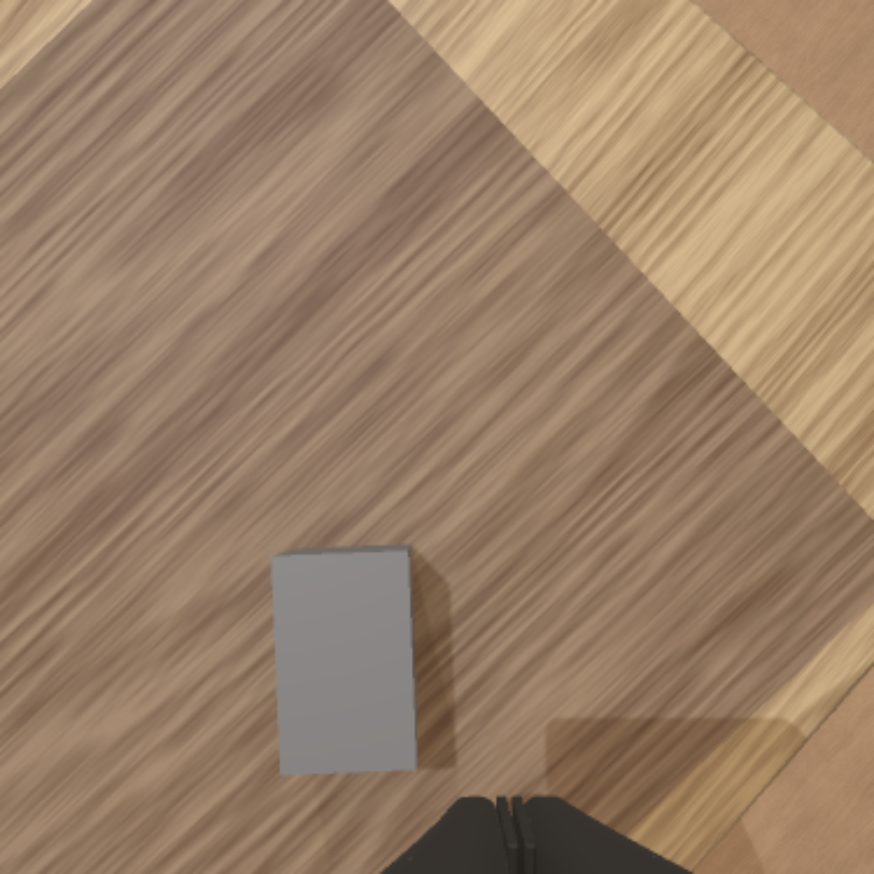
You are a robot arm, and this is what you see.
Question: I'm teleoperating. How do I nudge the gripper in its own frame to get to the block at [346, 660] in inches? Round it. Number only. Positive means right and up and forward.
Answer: -1, 1, 3

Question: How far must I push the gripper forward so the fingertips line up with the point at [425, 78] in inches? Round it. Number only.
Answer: 4

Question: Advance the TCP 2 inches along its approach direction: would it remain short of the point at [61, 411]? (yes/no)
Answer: Yes

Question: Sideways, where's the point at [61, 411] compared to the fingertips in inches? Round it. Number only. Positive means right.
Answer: -4

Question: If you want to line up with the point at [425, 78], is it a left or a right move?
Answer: left

